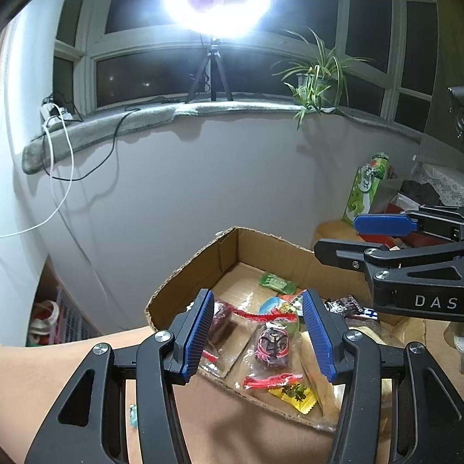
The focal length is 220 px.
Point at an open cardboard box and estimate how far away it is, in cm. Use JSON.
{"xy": [227, 250], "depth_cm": 28.2}
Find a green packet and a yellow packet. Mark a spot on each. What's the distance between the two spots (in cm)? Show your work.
Green packet: at (276, 283), depth ≈ 27.9 cm
Yellow packet: at (295, 394), depth ≈ 16.5 cm
Offset in the image plane ≈ 8.9 cm
Depth offset = 27.9 - 16.5 = 11.4 cm
Distance = √(offset in the image plane² + depth offset²) = √(8.9² + 11.4²) = 14.5 cm
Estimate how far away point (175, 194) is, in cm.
54.1
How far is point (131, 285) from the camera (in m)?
0.639
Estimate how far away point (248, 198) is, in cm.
64.7
